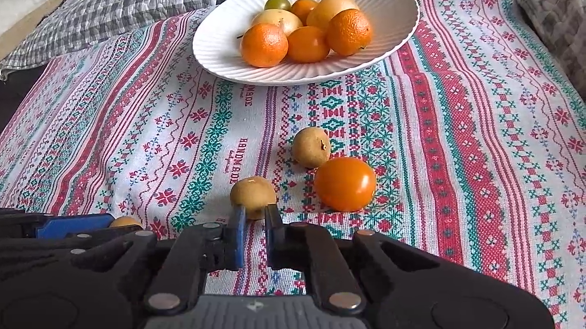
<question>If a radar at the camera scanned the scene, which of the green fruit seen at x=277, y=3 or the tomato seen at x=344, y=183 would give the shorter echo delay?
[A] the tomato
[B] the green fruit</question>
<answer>[A] the tomato</answer>
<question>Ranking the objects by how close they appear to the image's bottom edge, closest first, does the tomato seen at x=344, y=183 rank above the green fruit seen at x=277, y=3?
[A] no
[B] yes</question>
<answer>[B] yes</answer>
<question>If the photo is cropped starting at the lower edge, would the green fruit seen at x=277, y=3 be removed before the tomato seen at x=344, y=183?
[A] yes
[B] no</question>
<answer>[B] no</answer>
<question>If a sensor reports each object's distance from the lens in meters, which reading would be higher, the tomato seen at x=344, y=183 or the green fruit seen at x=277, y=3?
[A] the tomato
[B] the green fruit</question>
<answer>[B] the green fruit</answer>
